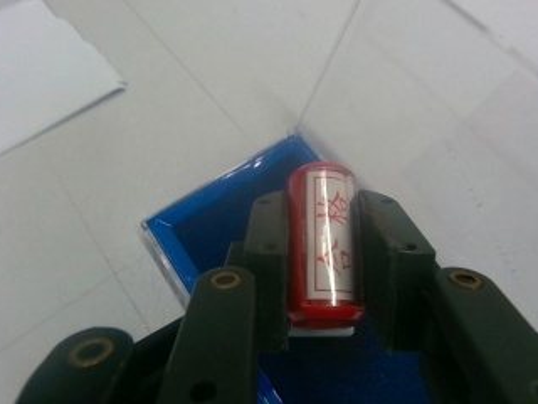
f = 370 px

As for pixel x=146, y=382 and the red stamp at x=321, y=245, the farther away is the red stamp at x=321, y=245.
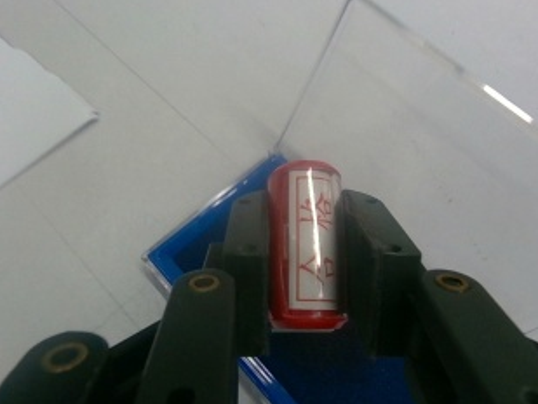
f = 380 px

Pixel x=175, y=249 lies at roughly 174 millimetres from the camera.
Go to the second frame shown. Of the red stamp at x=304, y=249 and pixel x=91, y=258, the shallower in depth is the red stamp at x=304, y=249.
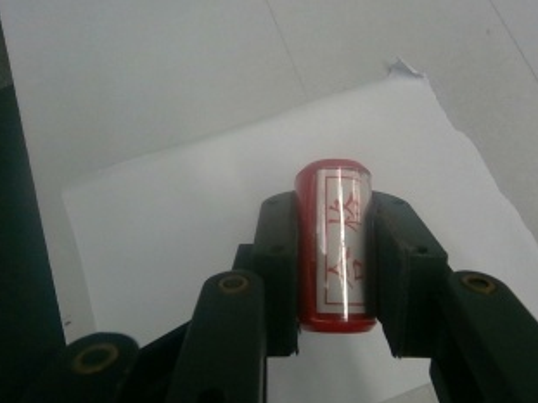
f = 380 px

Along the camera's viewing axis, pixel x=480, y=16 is 153 millimetres out.
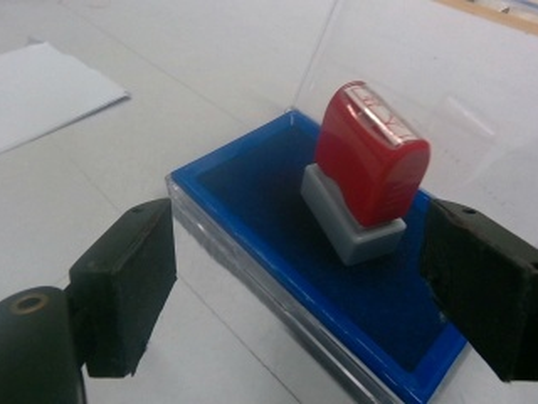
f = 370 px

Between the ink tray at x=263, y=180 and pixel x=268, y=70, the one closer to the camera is the ink tray at x=263, y=180.
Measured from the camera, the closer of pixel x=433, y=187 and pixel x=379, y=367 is pixel x=379, y=367.
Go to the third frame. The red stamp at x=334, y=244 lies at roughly 89 millimetres from the camera.
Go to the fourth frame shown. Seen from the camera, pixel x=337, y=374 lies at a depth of 132 millimetres.
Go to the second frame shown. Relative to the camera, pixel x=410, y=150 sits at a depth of 221 millimetres.
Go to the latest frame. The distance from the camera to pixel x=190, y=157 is 202 millimetres.
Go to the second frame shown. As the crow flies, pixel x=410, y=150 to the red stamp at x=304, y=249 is 156 millimetres.
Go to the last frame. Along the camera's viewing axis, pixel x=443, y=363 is 123 millimetres out.
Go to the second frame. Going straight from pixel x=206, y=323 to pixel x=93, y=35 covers 245 millimetres.
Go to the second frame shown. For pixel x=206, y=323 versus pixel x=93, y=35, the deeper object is pixel x=93, y=35.
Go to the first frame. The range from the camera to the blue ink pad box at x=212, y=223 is 164 millimetres.
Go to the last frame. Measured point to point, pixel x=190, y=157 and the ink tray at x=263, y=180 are 53 millimetres apart.
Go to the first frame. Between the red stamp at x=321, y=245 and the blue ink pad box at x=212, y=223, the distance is 82 millimetres.
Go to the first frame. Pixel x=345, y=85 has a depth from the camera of 215 millimetres.
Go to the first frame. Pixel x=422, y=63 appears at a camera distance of 222 millimetres.
